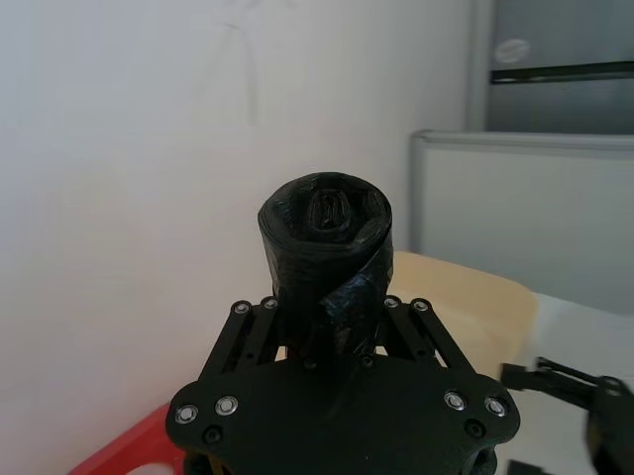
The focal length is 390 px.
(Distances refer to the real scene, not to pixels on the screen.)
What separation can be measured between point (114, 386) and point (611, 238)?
0.707 m

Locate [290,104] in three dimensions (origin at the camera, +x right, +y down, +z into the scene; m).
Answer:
(-0.032, -0.169, 0.489)

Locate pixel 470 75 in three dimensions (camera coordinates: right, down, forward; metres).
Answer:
(0.316, -0.336, 0.795)

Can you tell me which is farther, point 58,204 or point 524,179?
point 524,179

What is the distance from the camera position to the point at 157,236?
409mm

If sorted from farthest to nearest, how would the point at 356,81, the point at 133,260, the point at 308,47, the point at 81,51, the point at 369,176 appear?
the point at 369,176, the point at 356,81, the point at 308,47, the point at 133,260, the point at 81,51

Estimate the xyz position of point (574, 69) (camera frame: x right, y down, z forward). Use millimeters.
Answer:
(461, -303, 690)

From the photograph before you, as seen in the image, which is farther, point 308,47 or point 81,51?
point 308,47

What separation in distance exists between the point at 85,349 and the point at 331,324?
1.133ft

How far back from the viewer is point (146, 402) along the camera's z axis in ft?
1.430

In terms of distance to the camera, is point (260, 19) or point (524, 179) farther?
point (524, 179)

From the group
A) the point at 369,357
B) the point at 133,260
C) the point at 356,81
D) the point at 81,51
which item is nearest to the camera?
the point at 369,357

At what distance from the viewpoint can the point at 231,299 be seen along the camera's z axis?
1.674 ft

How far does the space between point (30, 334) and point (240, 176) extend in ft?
0.853

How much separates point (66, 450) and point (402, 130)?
2.113 feet

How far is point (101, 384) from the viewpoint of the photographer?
15.31 inches

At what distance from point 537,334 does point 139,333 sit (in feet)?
1.789

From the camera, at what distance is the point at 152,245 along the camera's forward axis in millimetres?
407

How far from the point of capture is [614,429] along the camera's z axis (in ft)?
0.751

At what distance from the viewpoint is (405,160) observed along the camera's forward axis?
2.396 ft

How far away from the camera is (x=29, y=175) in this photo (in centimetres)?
30.5

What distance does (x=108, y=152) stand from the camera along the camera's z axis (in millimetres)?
347

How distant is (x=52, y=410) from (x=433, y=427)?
15.38 inches
